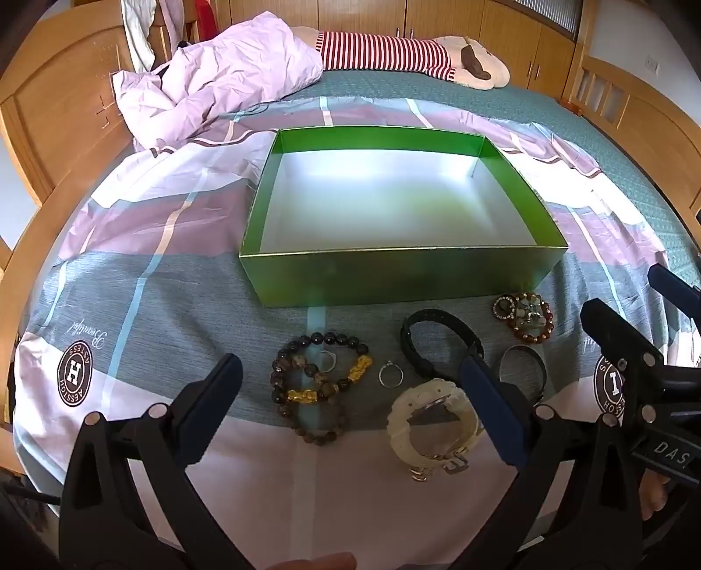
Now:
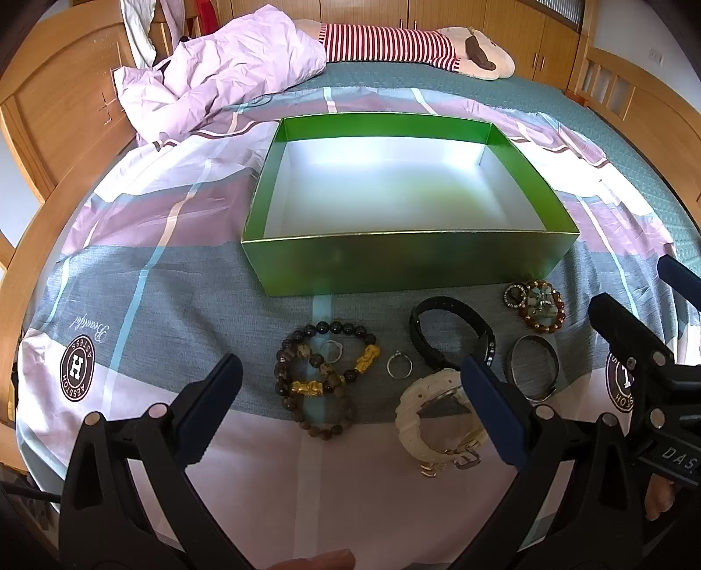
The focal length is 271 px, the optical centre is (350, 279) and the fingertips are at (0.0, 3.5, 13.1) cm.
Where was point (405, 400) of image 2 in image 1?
[396, 409]
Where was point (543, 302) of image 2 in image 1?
[531, 313]
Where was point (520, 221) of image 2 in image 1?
[511, 234]
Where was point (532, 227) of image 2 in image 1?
[522, 242]
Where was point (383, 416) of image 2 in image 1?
[375, 424]
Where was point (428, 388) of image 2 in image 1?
[418, 397]
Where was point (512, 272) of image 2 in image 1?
[501, 285]
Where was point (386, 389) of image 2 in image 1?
[378, 397]
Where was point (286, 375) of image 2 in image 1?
[282, 384]
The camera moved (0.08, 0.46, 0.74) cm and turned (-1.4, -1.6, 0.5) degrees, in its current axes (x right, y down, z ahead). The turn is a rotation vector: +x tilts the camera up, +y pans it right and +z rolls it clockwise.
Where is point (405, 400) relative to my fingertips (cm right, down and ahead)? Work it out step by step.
Match in image 1: (396, 409)
Lens distortion: small
Corrected for the turn = (396, 409) rotated by (1.4, 1.6, -0.5) degrees = (404, 401)
Shift in x = 404 - 405 = -1 px, too small to triangulate
Depth by eye ≈ 14.0 cm
Right of the camera ≈ 3.1 cm
Down from the camera ≈ 6.9 cm
From the fingertips = (right, down, depth) - fingertips = (3.1, 6.9, 14.0) - (0.0, 3.5, 13.1) = (3.1, 3.4, 0.9) cm
Is that point where the fingertips would close? no
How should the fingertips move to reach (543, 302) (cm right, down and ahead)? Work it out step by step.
Match in image 1: (531, 313)
Lens distortion: too large to triangulate
Depth by eye ≈ 20.9 cm
Right of the camera ≈ 18.4 cm
Down from the camera ≈ 2.2 cm
From the fingertips = (right, down, depth) - fingertips = (18.4, 2.2, 20.9) - (0.0, 3.5, 13.1) = (18.4, -1.3, 7.8) cm
Is that point where the fingertips would close? no
